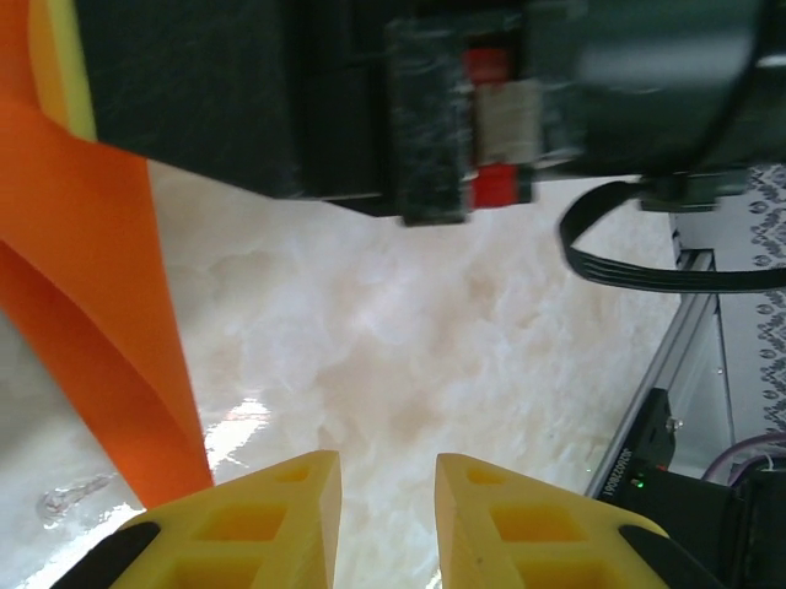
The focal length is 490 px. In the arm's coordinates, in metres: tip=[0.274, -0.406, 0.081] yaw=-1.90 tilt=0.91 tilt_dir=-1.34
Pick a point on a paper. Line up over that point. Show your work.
Paper: pixel (86, 282)
Where the gripper would land: (224, 414)
Gap right in the picture ≈ -0.036 m
Gap up in the picture ≈ 0.036 m
Picture right, in the arm's axes = (cos(yaw), sin(yaw)) = (cos(-1.90), sin(-1.90)) = (-0.323, -0.946)
Picture up, in the arm's axes = (-sin(yaw), cos(yaw)) = (0.946, -0.323)
Move = gap right * picture right + gap up * picture up = -0.036 * (-0.323, -0.946) + 0.036 * (0.946, -0.323) = (0.046, 0.022) m
New position = tip + move = (0.274, -0.406) + (0.046, 0.022) = (0.320, -0.384) m
Length of the move = sqrt(0.046^2 + 0.022^2) = 0.051 m
Already lined up (within 0.02 m)? 0.051 >= 0.02, so no
